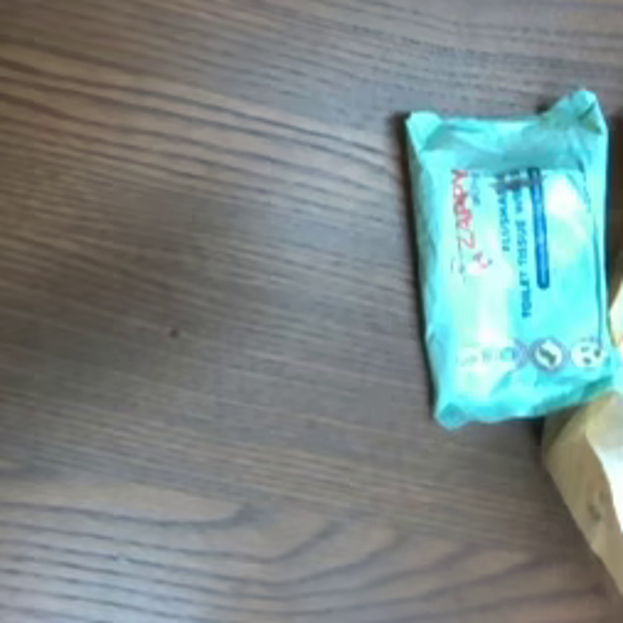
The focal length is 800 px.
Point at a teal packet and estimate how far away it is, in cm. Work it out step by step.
Location: (508, 173)
Opposite edges: (506, 120), (531, 414)
Apparent size = sqrt((531 - 506)^2 + (414 - 120)^2) = 295 px
Actual size ≈ 11.8 cm
Distance = focal length * actual size / apparent size = 800 * 11.8 / 295 = 32.0 cm
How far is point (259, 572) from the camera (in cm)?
33.6
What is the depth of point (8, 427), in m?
0.319
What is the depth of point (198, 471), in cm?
32.9
